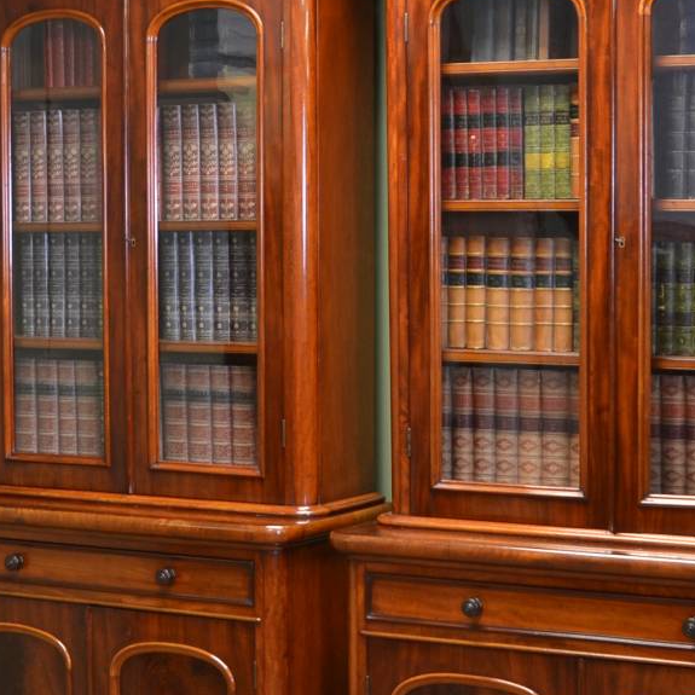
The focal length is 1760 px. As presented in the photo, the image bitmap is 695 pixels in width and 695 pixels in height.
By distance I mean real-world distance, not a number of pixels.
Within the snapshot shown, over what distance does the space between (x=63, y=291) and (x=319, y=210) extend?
2.12ft

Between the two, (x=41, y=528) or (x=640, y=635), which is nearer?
(x=640, y=635)

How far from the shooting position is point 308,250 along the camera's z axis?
359 centimetres

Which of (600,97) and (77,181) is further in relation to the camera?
(77,181)

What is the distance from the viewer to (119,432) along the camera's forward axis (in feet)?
12.4

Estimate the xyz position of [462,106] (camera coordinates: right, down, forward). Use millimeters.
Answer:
(220, -460, 3394)

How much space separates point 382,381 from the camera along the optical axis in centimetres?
390

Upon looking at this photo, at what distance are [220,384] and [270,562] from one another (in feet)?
1.33

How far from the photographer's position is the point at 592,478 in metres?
3.26

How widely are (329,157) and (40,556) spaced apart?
1074 millimetres

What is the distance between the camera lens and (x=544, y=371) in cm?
335

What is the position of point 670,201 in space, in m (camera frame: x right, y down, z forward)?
(0.59, -0.27, 3.20)

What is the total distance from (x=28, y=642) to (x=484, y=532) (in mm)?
1132

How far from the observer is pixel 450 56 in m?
3.39

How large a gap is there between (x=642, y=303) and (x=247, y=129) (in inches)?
36.8

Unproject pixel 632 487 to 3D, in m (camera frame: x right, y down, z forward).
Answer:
(0.53, 0.26, 3.23)

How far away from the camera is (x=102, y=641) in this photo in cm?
375

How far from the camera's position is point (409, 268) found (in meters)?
3.42

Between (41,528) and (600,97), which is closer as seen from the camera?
(600,97)

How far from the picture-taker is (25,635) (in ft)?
12.7

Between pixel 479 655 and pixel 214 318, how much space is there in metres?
0.91
